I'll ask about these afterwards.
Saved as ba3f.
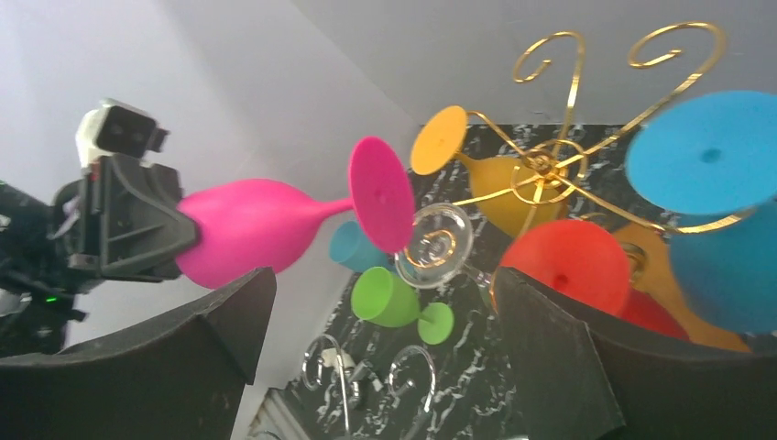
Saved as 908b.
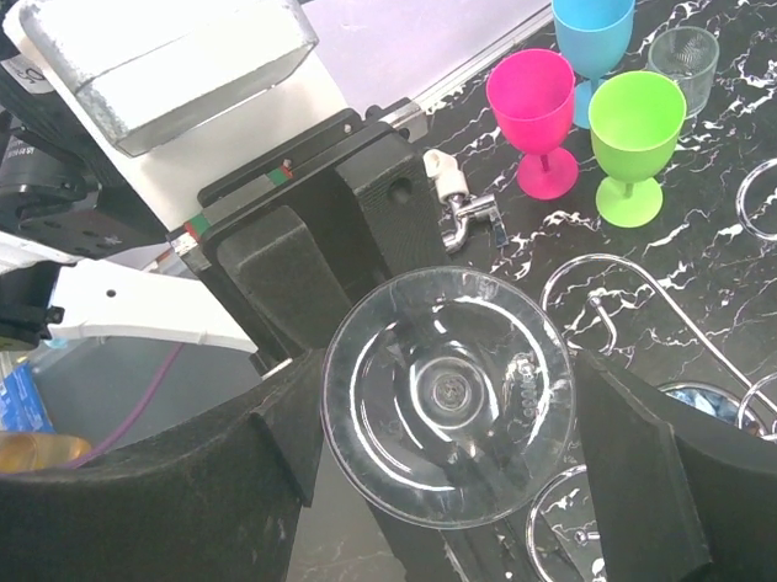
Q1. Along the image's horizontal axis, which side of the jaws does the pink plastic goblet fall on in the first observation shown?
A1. left

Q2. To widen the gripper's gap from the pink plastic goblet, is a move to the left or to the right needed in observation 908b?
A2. left

